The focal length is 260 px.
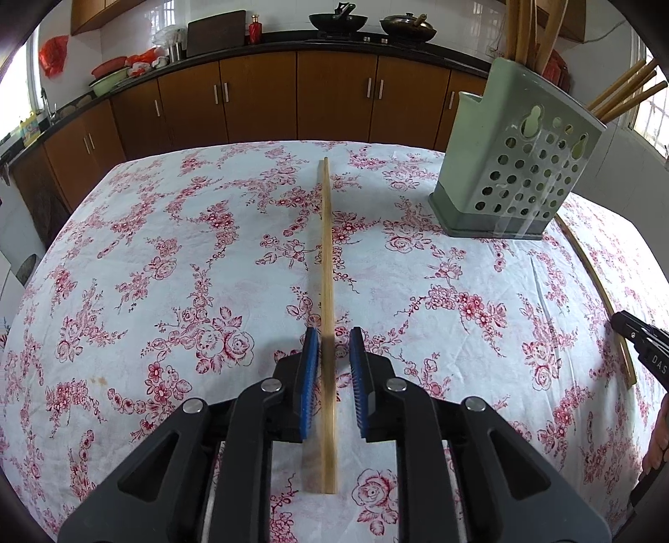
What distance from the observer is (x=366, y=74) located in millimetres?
958

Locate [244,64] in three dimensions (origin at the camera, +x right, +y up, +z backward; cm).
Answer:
(-42.3, 98.3, -87.2)

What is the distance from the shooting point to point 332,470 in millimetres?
90

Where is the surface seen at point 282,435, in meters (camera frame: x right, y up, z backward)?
(-0.016, -0.050, -0.066)

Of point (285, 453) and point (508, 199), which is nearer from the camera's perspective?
point (285, 453)

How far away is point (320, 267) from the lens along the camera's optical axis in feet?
0.533

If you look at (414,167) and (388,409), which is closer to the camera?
(388,409)

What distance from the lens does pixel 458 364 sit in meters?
0.124

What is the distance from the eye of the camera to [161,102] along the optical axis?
0.931 m

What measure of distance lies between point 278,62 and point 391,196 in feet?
3.842

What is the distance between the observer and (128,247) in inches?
6.51

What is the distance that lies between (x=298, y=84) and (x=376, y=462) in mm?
1344

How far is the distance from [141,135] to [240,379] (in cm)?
168.1

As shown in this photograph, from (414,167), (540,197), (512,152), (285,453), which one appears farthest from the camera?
(414,167)

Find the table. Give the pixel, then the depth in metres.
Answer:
[126, 250], 0.163 metres

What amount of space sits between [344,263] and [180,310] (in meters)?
0.108

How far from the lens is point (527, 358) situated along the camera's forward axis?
0.407ft

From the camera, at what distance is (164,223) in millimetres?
184

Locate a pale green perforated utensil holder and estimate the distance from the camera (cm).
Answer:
(518, 167), 14.1 cm
